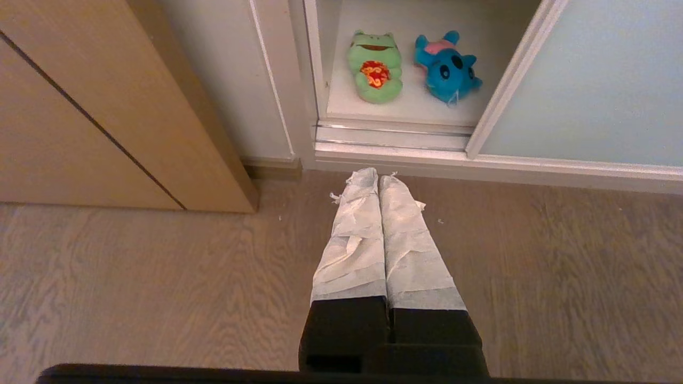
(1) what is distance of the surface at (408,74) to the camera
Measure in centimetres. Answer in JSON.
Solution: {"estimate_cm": 83.5}
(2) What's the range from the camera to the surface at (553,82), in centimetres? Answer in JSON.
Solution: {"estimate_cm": 54.1}
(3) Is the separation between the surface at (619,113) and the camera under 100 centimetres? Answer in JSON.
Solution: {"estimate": true}
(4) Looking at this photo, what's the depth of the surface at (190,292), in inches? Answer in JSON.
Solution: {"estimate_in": 27.5}
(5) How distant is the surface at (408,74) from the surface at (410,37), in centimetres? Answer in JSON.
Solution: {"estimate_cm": 12.9}
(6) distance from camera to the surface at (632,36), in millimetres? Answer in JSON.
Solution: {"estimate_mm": 458}
